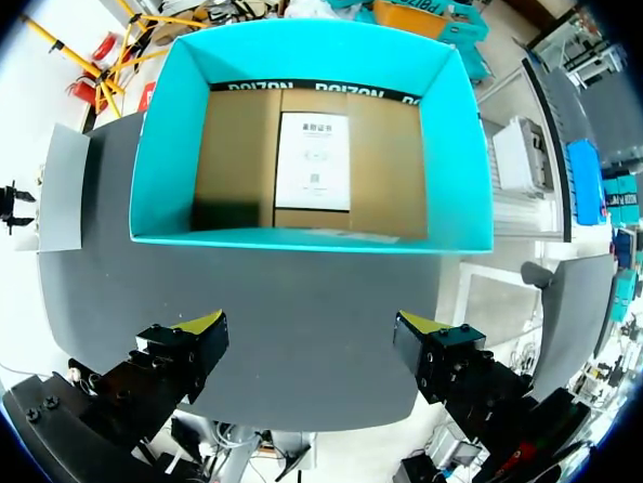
By my estimate, the spot at pixel x=235, y=275 is 34.5 cm from the camera.
Looking at the spot at pixel x=422, y=415 and the spot at pixel x=152, y=299, what sits nearer the lens is the spot at pixel x=152, y=299.
The spot at pixel x=466, y=313 appears at a camera distance of 115.0 cm.
The distance from the camera to the spot at pixel x=316, y=417 is 36.5 cm.
In this photo, of the spot at pixel x=506, y=230 and the spot at pixel x=277, y=428, the more distant one is the spot at pixel x=506, y=230.
